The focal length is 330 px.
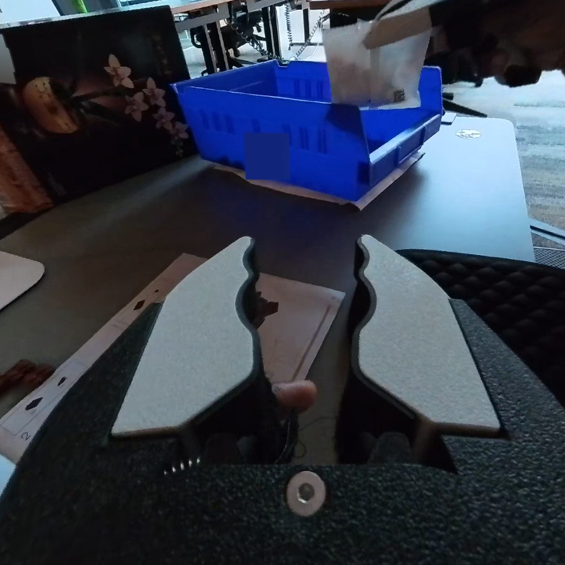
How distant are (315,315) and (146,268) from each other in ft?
0.60

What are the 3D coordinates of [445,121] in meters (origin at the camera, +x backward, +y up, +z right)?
(-0.518, 0.272, 0.276)

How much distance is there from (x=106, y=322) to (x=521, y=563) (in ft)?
1.02

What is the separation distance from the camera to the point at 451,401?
66mm

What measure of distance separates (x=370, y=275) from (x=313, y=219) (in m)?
0.28

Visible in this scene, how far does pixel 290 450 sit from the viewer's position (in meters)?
0.20

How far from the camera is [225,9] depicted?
2499mm

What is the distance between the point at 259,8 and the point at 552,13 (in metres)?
3.46

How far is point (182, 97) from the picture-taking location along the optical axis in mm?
428

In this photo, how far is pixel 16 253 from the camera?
393mm

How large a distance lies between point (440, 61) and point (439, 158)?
5.430 feet

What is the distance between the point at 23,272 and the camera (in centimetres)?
36.0

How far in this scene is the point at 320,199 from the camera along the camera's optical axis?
1.292 feet

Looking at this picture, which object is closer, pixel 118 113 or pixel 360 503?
pixel 360 503

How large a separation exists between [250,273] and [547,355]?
0.20 metres

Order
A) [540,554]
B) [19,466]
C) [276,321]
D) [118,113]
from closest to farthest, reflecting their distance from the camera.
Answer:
[540,554] < [19,466] < [276,321] < [118,113]

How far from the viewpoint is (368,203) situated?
14.70 inches

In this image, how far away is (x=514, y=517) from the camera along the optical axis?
47 mm

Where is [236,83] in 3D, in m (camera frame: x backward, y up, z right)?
(-0.500, 0.310, -0.067)

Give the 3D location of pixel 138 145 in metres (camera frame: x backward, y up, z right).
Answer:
(-0.487, 0.202, -0.205)

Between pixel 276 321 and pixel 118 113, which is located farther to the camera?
pixel 118 113

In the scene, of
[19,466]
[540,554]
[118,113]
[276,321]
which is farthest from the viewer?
[118,113]
